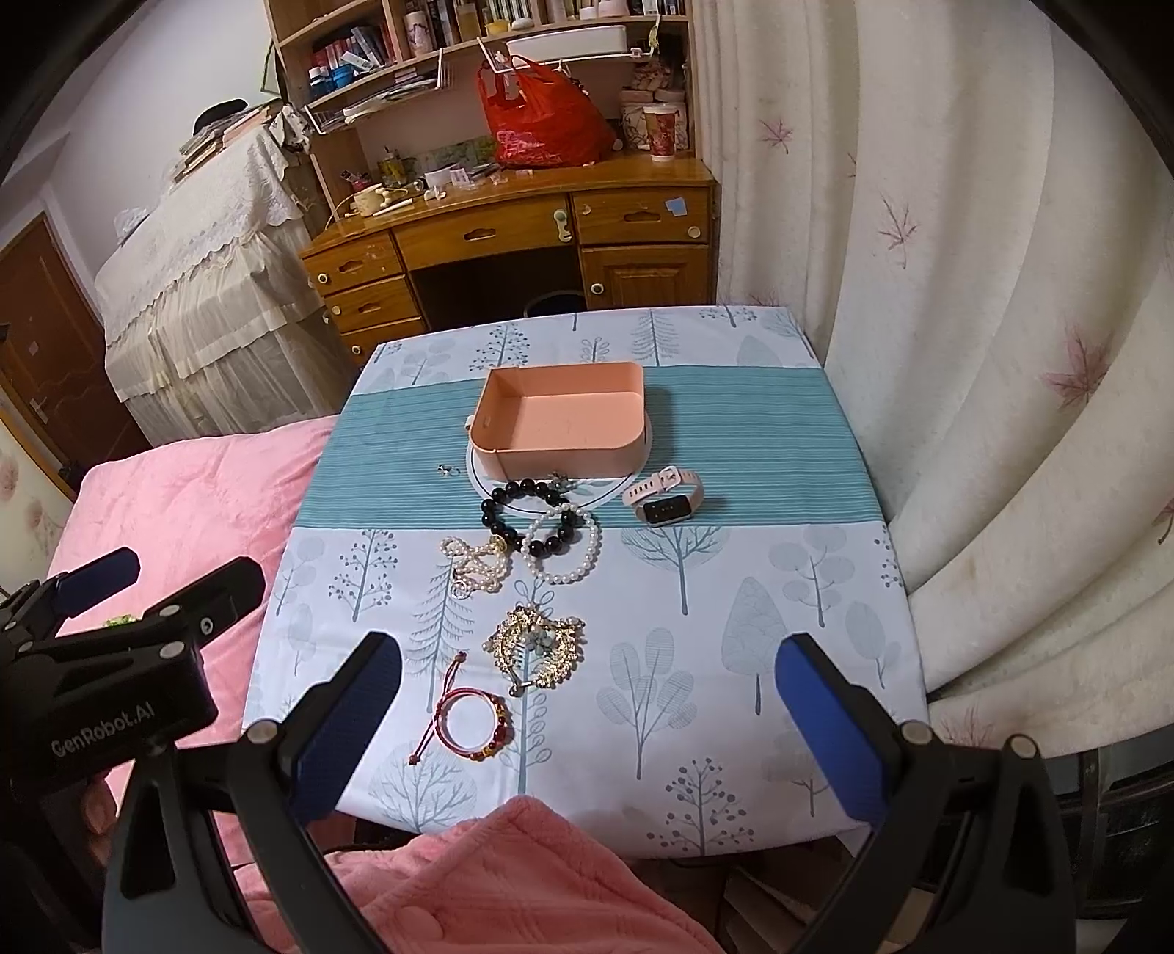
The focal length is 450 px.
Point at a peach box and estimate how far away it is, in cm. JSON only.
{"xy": [556, 419], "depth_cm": 50.3}
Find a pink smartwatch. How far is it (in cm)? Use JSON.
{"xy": [674, 508], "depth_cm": 39.8}
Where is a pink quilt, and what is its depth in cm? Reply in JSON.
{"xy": [230, 508], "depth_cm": 68.7}
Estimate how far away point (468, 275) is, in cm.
139.1
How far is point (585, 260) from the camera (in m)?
1.05
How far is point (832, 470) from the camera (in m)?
0.42
